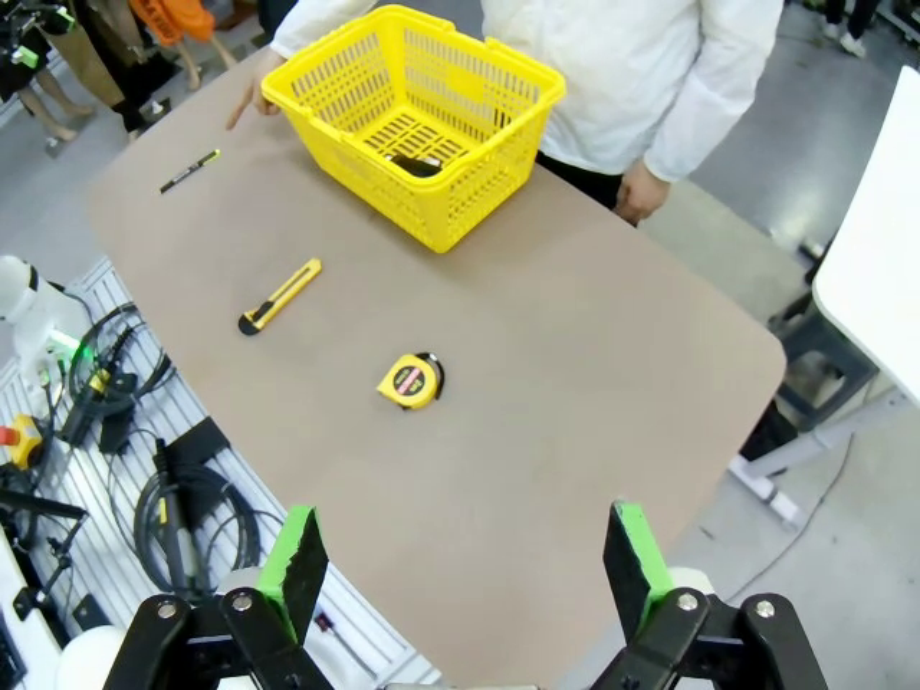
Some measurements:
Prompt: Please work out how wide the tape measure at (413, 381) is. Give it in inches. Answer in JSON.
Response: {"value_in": 2.6}

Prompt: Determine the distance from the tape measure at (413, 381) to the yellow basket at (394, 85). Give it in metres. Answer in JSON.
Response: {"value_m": 0.509}

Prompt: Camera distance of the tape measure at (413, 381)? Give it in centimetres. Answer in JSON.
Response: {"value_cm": 61.1}

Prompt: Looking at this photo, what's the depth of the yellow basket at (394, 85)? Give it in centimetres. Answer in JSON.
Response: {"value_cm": 77.9}

